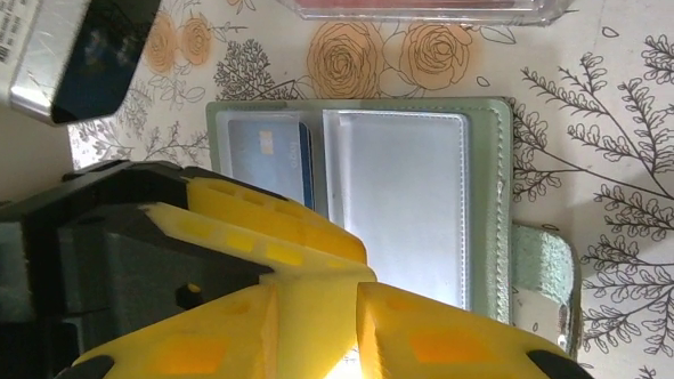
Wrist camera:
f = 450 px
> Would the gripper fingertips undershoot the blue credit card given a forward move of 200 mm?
No.
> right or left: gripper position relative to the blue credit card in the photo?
Right.
